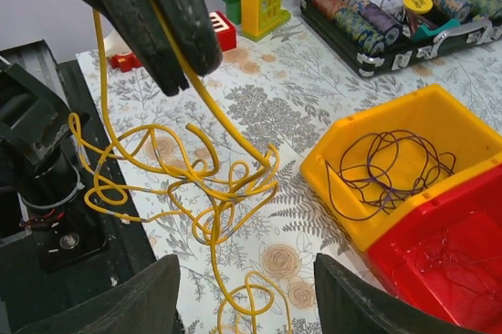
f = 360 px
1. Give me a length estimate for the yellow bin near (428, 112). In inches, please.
7.3 inches
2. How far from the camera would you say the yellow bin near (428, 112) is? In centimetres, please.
41.2 centimetres
